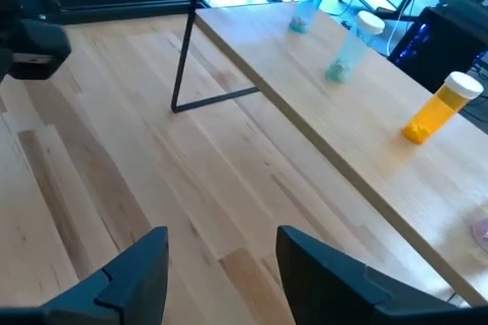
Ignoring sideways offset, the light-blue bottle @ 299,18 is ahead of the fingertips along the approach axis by 13.1 in.
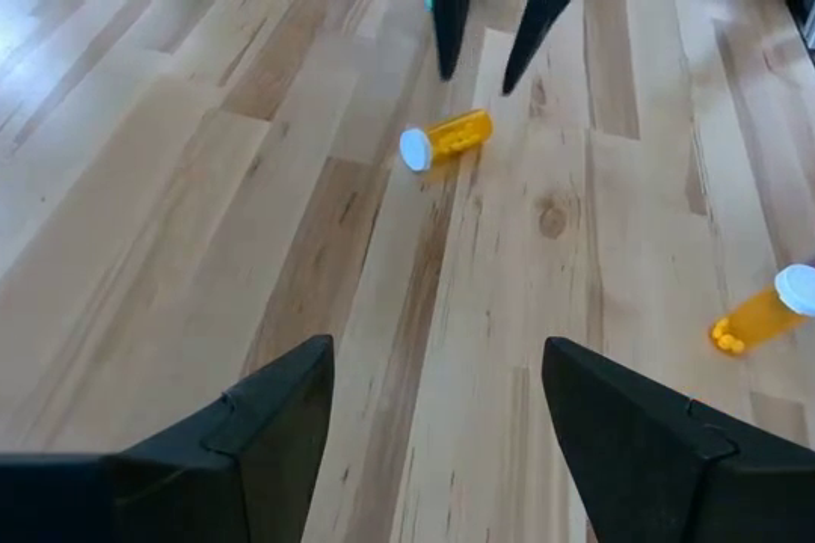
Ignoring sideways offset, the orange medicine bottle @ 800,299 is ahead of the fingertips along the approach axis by 4.8 in.
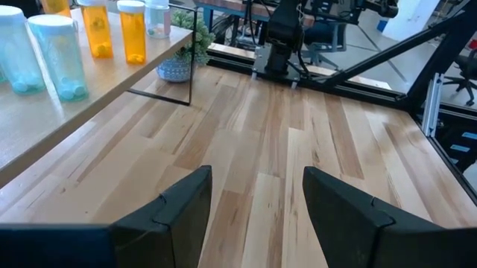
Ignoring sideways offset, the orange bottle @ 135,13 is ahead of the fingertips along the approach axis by 6.9 in.
